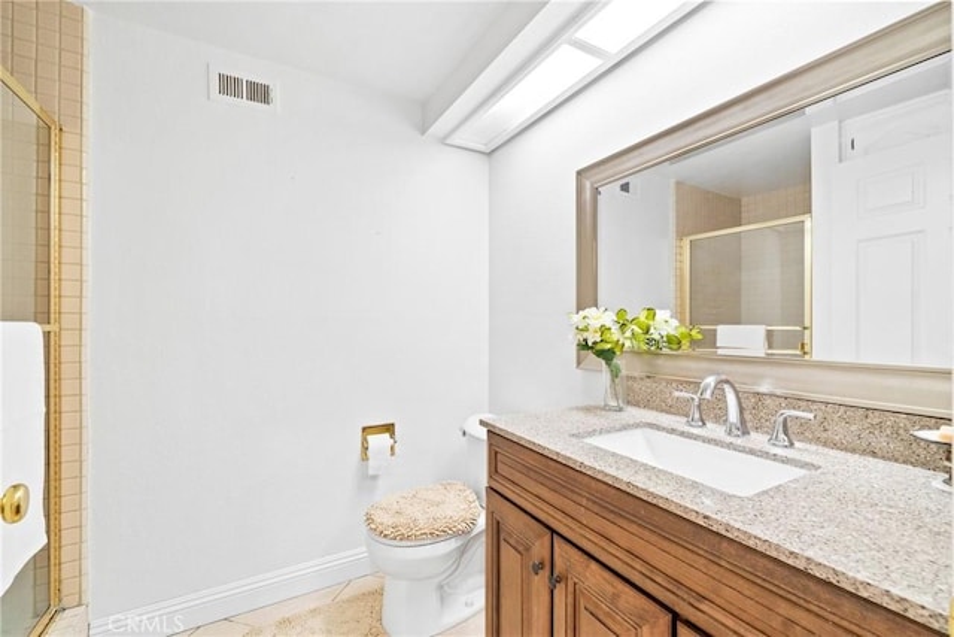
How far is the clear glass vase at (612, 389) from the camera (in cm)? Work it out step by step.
Opposite edges: (610, 362), (615, 411)
Actual span ≈ 17.3 cm
Span in the image = √((615 − 610)² + (411 − 362)²) = 49 px
Focal length ≈ 420 px
Depth = focal length × actual span ÷ span in the image = 420 × 17.3 ÷ 49 = 148.3 cm
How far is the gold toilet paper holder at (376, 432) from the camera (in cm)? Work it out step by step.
Opposite edges: (366, 425), (366, 460)
Actual span ≈ 16.9 cm
Span in the image = 460 − 425 = 35 px
Depth = focal length × actual span ÷ span in the image = 420 × 16.9 ÷ 35 = 202.8 cm
